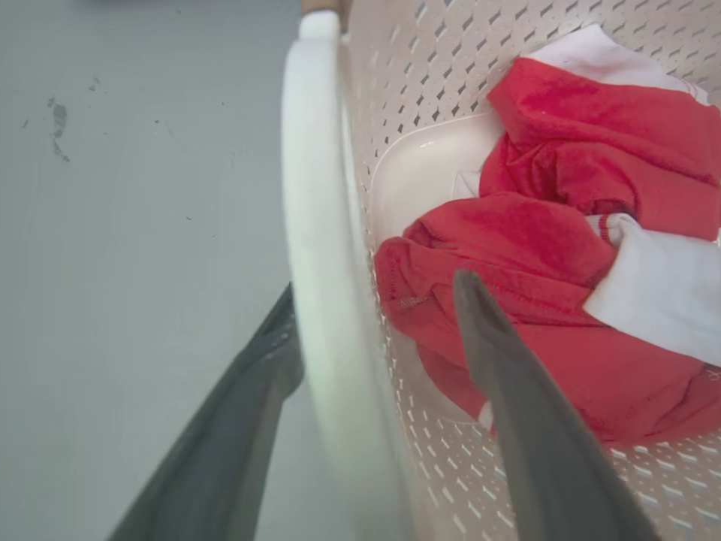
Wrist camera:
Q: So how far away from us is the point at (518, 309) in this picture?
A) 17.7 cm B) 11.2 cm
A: A
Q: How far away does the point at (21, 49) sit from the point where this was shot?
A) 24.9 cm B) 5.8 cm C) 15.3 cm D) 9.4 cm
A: A
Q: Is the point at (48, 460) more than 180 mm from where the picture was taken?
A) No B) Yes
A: B
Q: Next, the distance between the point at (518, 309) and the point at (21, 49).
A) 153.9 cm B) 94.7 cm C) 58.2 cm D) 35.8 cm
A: D
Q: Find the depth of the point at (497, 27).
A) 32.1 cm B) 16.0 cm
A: B
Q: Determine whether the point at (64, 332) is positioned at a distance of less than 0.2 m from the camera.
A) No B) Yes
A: A
